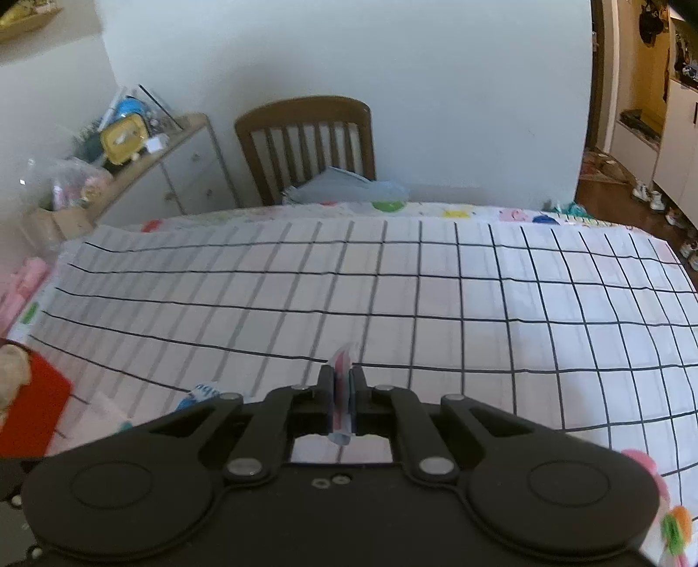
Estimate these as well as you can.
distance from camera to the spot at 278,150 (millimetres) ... 969
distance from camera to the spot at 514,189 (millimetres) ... 965
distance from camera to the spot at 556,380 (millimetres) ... 193
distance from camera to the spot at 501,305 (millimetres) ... 248
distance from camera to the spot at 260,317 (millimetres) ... 285
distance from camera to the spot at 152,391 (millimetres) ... 246
